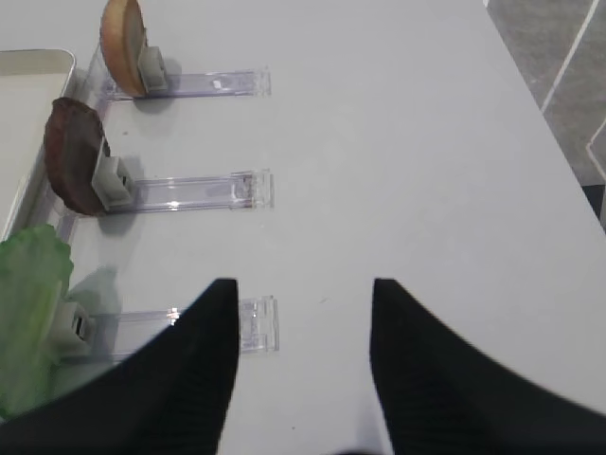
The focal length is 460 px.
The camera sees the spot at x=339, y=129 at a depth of 456 millimeters.
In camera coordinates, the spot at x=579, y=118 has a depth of 1654 millimeters.
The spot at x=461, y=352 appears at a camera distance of 82 millimeters.
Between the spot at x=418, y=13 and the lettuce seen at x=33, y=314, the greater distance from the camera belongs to the spot at x=418, y=13.
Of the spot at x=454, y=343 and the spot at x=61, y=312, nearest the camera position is the spot at x=454, y=343.
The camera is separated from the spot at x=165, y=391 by 68 millimeters.
